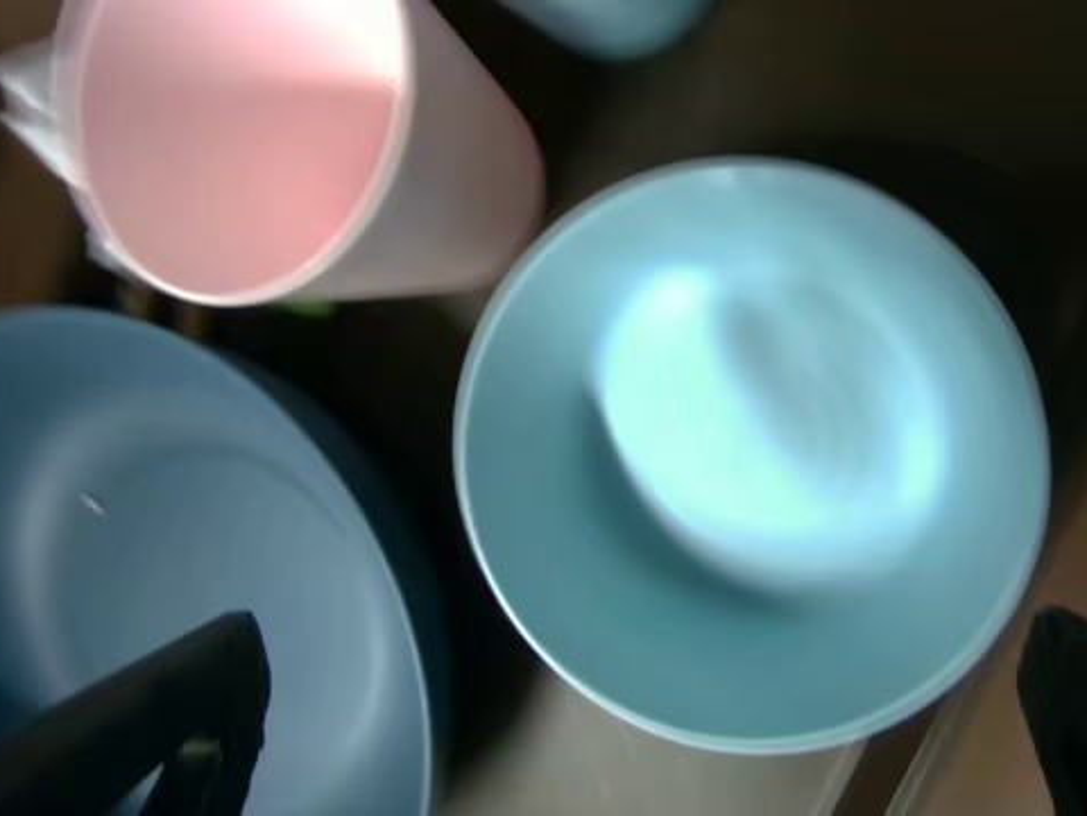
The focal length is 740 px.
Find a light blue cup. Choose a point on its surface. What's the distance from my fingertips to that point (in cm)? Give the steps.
Where the fingertips would meet: at (645, 674), depth ≈ 9.5 cm
Light blue cup: at (748, 667), depth ≈ 17.1 cm
Forward = object depth - fingertip depth = 17.1 - 9.5 = 7.6 cm
Right of the fingertips ≈ 2.4 cm
Down from the fingertips ≈ 2.6 cm
Total distance = √(forward² + right² + down²) = √(7.6² + 2.4² + 2.6²) = 8.4 cm
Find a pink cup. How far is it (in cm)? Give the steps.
Pixel: (234, 148)
Opposite edges: (73, 153), (537, 153)
Size in pixels = 537 - 73 = 464 px
Actual size ≈ 9.6 cm
Distance = focal length × actual size / size in pixels = 740 × 9.6 / 464 = 15.3 cm
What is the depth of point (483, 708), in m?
0.22
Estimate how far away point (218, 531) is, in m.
0.24
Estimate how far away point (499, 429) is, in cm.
16.9
